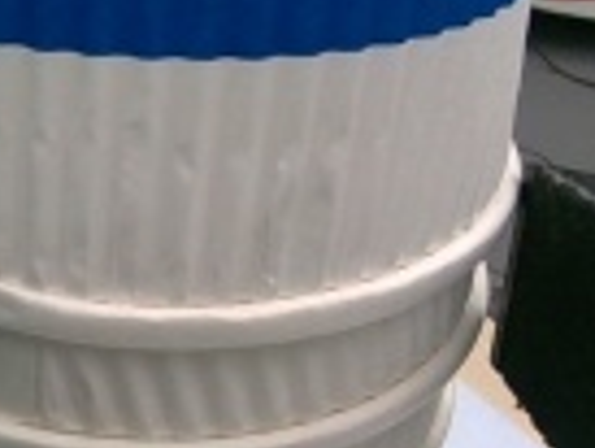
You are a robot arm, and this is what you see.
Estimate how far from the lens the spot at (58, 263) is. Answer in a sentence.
The spot at (58, 263) lies at roughly 0.068 m from the camera.
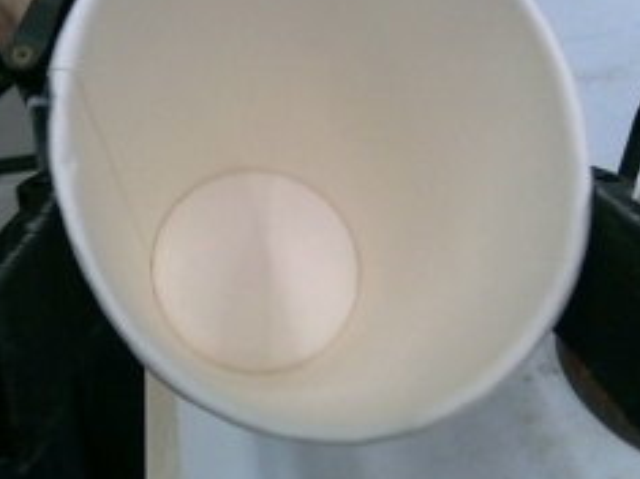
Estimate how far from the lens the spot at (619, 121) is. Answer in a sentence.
The spot at (619, 121) lies at roughly 0.407 m from the camera.
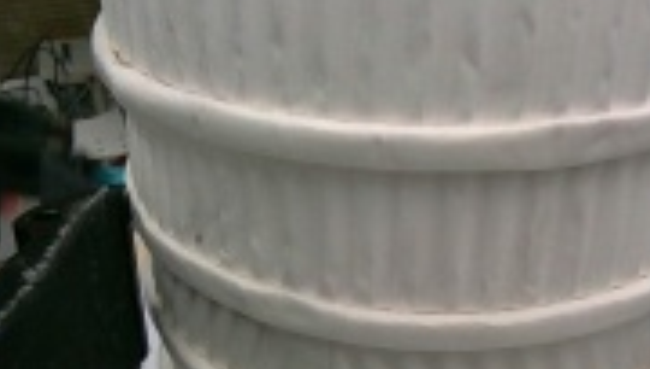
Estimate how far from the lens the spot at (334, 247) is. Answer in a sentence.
The spot at (334, 247) lies at roughly 0.069 m from the camera.
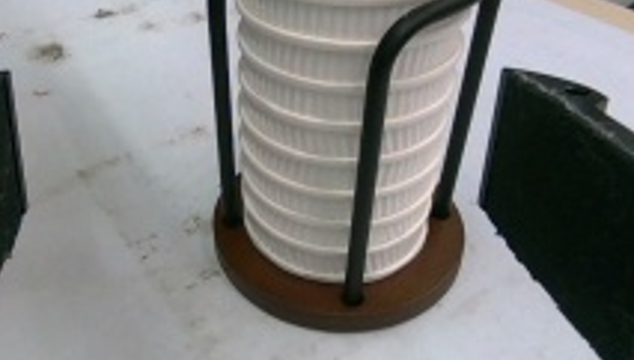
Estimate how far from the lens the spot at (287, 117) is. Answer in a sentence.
The spot at (287, 117) lies at roughly 0.218 m from the camera.
